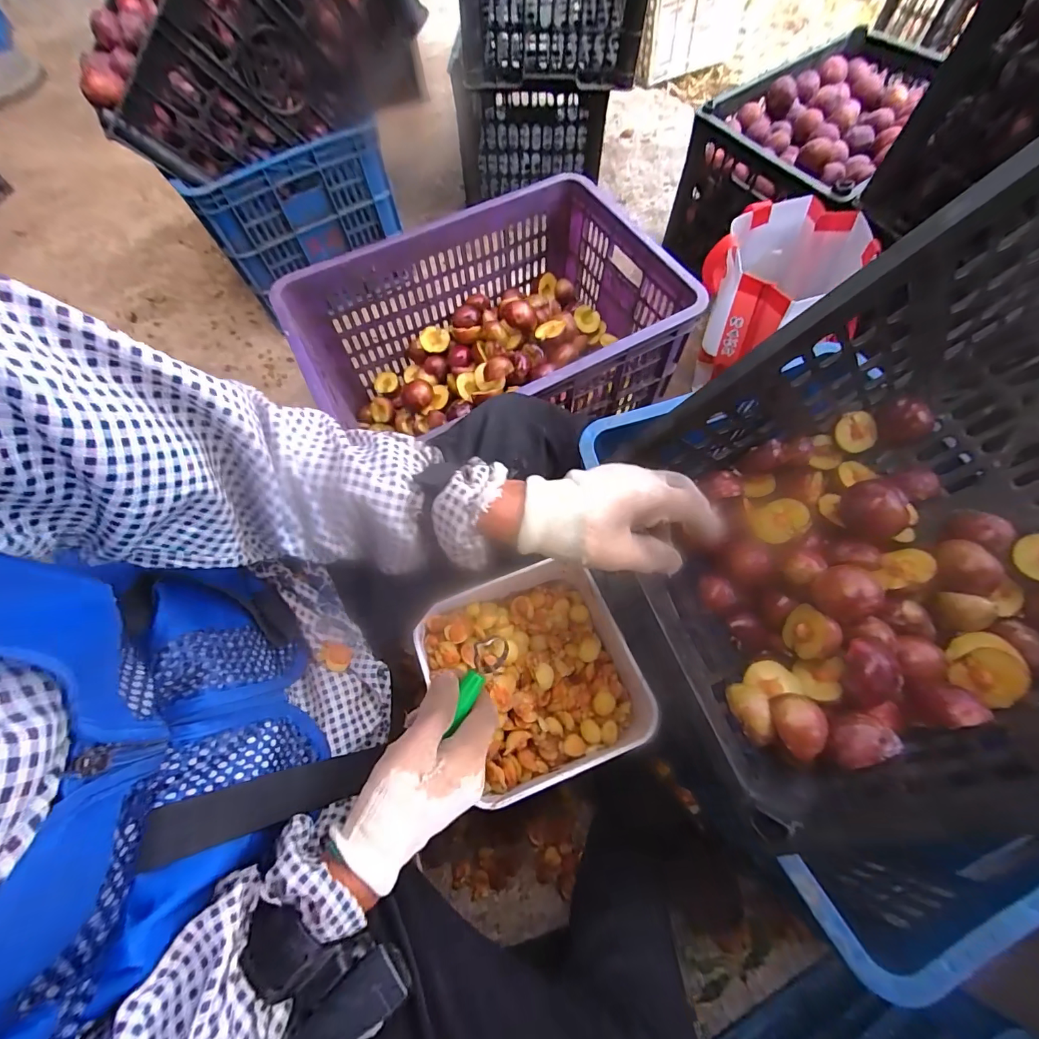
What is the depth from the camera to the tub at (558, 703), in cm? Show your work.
Edge pixels: (485, 582), (572, 778)
True size across the line of sight ≈ 25.1 cm
Size in the image = √((572 - 485)² + (778 - 582)²) = 214 px
Focal length ≈ 440 px
Distance = focal length · true size / size in the image = 440 · 25.1 / 214 = 51.6 cm
